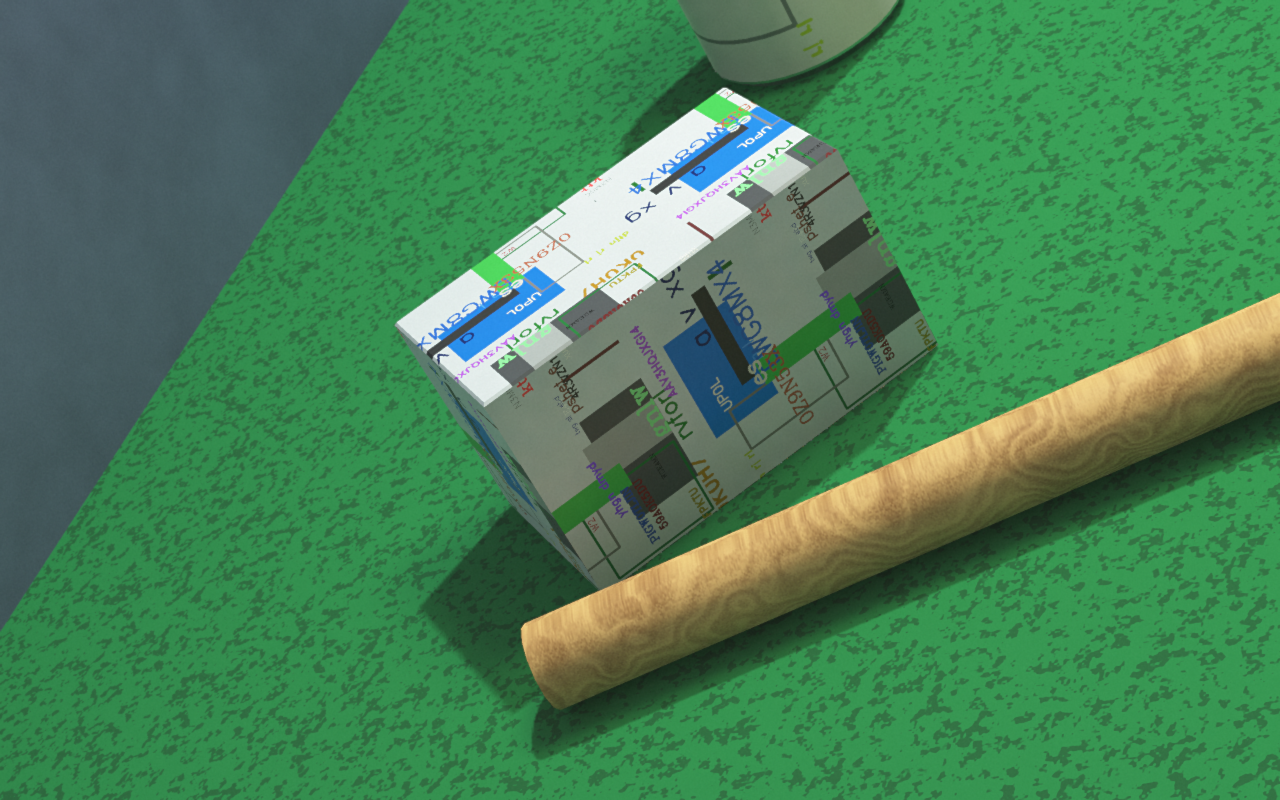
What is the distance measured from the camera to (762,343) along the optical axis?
0.79 metres

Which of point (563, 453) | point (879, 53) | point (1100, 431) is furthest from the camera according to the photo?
point (879, 53)

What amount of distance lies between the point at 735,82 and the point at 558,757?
32.0 centimetres

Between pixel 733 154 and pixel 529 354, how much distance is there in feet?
0.28

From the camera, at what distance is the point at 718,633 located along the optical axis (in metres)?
0.74

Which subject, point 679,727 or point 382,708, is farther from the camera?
point 382,708

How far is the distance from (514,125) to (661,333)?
0.971ft

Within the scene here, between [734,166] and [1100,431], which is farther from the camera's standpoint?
[734,166]

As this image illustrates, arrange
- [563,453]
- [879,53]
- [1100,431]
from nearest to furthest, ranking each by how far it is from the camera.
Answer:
[1100,431] < [563,453] < [879,53]

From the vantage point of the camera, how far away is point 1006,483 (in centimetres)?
72.2

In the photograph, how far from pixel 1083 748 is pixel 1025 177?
0.25 metres

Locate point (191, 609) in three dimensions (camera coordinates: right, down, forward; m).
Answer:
(-0.141, 0.066, 0.891)

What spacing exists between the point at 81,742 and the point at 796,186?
0.28m

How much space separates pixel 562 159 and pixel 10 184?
0.19 metres

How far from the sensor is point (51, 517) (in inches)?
37.95

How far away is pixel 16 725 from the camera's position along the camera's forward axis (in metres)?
0.89

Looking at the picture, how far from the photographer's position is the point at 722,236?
77.0 cm

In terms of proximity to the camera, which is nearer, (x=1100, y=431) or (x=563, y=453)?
(x=1100, y=431)

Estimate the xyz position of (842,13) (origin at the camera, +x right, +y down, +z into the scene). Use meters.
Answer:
(0.069, -0.131, 0.961)

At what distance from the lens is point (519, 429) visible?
30.06 inches

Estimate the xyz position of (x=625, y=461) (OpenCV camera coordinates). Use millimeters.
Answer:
(-4, 17, 781)

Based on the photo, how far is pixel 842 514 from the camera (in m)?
0.73

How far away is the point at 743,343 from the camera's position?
0.78m
